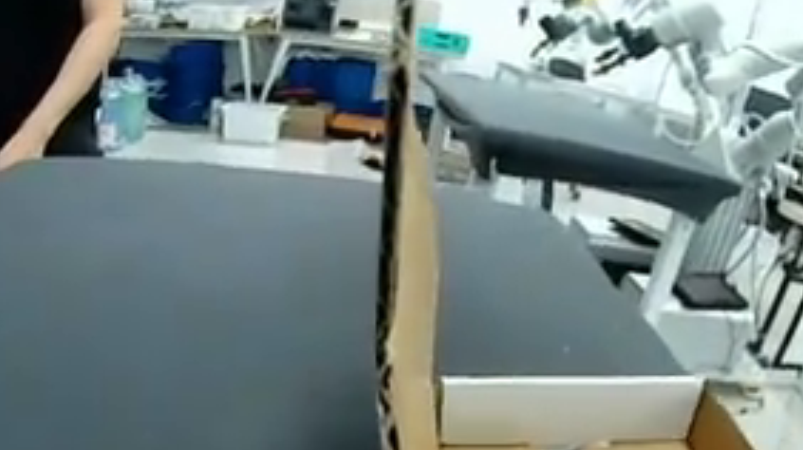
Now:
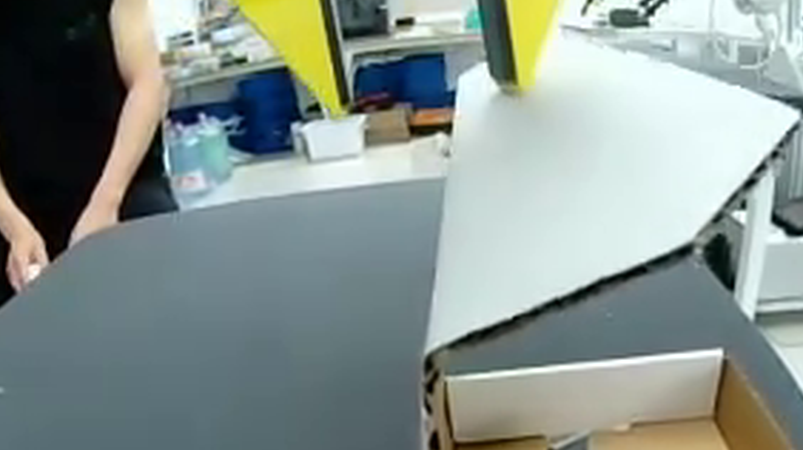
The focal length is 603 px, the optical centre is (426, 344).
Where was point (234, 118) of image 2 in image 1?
[159, 80]
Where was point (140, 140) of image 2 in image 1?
[83, 80]
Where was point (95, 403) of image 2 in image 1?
[27, 341]
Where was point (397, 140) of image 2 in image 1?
[311, 138]
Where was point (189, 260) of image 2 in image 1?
[130, 212]
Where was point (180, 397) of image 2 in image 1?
[124, 352]
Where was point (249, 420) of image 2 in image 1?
[202, 389]
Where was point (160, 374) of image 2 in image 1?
[101, 324]
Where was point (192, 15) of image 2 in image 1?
out of view
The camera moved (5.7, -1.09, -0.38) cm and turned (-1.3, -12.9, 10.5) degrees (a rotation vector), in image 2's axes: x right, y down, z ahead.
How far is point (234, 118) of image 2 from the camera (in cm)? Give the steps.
Match in image 1: (159, 80)
Lens distortion: too large to triangulate
Depth by eye ≈ 413.8 cm
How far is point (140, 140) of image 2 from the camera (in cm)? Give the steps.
Match in image 1: (83, 80)
Lens distortion: too large to triangulate
Depth by eye ≈ 99.8 cm
